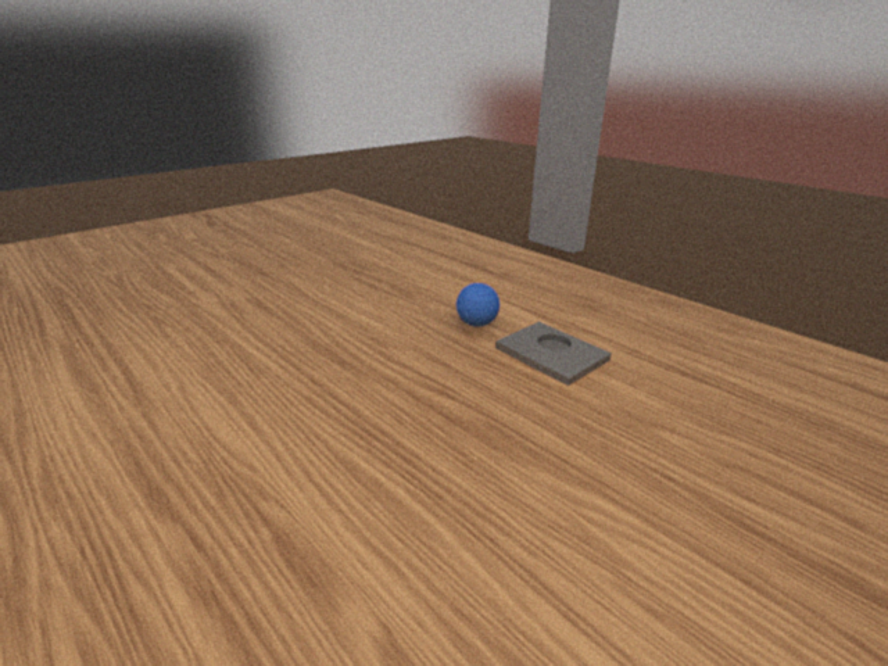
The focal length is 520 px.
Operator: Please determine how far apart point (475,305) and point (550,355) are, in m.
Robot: Approximately 0.09 m.
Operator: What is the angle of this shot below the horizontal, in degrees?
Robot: Approximately 28 degrees.
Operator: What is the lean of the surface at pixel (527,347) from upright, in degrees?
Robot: Approximately 89 degrees.
